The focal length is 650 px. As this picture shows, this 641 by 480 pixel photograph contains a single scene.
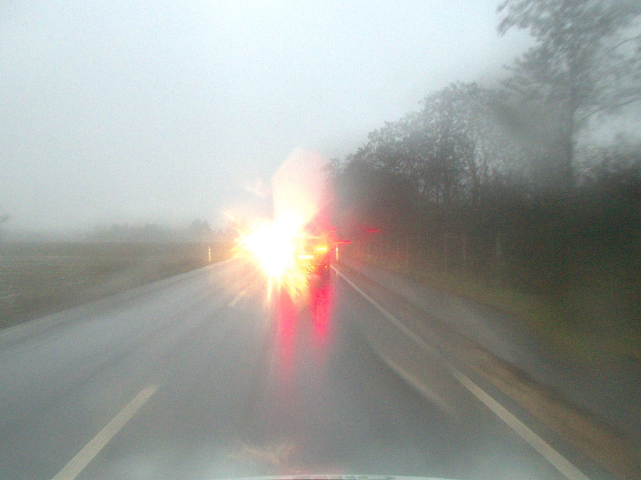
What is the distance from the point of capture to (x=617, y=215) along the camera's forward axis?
17.8 meters

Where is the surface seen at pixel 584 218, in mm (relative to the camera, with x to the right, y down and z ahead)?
(7776, -602, 19147)

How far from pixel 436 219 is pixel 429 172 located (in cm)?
358

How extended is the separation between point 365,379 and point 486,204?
25.9 metres

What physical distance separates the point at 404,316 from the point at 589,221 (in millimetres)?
8935

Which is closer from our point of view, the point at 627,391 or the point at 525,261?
the point at 627,391

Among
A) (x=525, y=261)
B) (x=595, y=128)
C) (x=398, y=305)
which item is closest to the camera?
(x=398, y=305)

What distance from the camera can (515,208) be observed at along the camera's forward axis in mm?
23471

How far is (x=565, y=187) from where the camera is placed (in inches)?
961

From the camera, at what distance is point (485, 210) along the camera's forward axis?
3075 cm

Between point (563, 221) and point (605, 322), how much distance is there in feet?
25.4

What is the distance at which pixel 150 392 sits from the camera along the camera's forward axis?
630 cm

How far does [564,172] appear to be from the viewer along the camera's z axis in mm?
23855

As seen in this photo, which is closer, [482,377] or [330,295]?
[482,377]

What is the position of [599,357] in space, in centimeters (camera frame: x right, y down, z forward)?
(426, 171, 997)

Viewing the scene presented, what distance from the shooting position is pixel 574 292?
17.4 metres

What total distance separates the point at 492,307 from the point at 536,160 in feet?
31.9

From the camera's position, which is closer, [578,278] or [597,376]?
[597,376]

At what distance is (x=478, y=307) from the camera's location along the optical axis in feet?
60.9

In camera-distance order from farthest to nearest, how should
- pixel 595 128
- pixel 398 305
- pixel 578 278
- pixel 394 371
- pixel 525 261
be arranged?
pixel 525 261 → pixel 595 128 → pixel 578 278 → pixel 398 305 → pixel 394 371

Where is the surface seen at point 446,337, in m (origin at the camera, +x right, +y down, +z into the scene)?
(2.09, 1.55, 10.78)

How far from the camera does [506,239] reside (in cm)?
2360

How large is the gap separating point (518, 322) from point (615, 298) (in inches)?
101
